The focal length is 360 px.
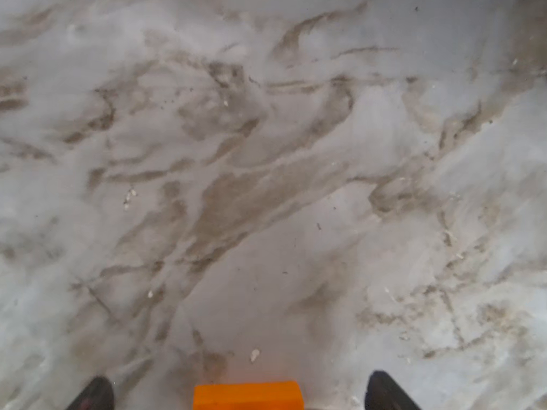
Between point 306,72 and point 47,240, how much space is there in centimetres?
9.2

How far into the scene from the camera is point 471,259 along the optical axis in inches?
4.87

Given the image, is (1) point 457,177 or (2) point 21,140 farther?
(1) point 457,177

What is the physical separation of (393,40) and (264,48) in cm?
4.1

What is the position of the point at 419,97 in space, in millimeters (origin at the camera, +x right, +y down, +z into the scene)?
(45, -32, 119)

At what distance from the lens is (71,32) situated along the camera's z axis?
0.100 meters

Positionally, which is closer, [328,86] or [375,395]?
[375,395]

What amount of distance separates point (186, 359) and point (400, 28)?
0.117m

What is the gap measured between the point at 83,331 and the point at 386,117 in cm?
11.1

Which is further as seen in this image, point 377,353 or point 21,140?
point 377,353

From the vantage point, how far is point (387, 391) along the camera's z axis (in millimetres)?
88

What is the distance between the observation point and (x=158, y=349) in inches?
4.25

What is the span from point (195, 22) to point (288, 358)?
3.96 inches

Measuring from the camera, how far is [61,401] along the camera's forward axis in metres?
0.104

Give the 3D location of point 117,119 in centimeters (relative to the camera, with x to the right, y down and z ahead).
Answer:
(-4.7, -2.4, 10.3)

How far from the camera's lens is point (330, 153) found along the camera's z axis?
11.5 centimetres

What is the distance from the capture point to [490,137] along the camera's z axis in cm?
12.3

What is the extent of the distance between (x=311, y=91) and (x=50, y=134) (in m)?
0.080

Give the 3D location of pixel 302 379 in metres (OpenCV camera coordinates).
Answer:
(0.008, 0.051, 0.116)

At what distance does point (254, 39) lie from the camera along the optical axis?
10.9 centimetres

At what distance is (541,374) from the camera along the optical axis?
0.129 meters
